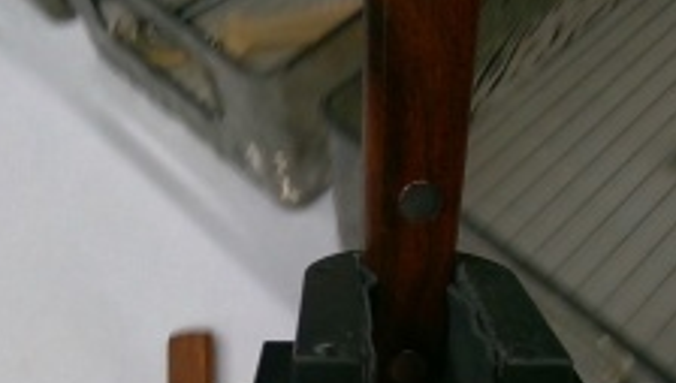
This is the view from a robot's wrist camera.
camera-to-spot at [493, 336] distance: 0.075 m.
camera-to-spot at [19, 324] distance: 0.248 m.
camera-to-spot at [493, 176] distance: 0.269 m.
